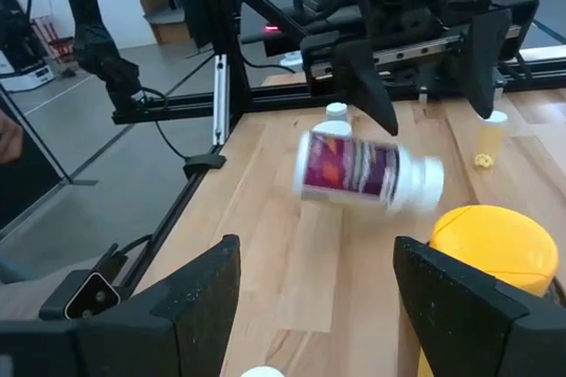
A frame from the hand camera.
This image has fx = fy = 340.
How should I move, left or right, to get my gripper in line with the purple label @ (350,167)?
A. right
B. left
A. right
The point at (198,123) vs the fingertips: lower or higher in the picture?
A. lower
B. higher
B. higher
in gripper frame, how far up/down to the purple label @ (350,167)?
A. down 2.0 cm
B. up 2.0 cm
A. down 2.0 cm
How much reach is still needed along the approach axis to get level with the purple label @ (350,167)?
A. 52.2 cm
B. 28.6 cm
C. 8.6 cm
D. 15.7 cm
D. 15.7 cm
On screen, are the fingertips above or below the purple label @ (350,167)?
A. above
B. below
B. below
